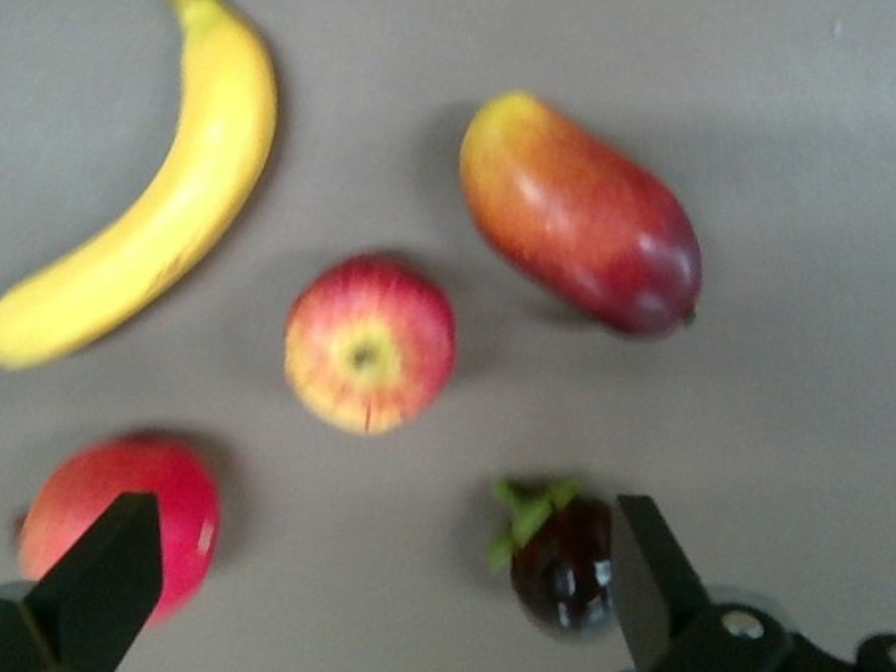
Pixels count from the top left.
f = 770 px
Report the horizontal and vertical correction that brings the gripper in line with the apple at pixel 369,345. (Unit: cm) Reply in plain English.
Answer: Move 1.5cm to the left and 1.2cm up to align with the apple at pixel 369,345.
Would you say the banana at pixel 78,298 is less than 29cm from the gripper's fingertips?
Answer: yes
How far forward until the jaws are level with the apple at pixel 369,345 in cm? Reply in plain English.
Answer: About 13.5cm along the axis.
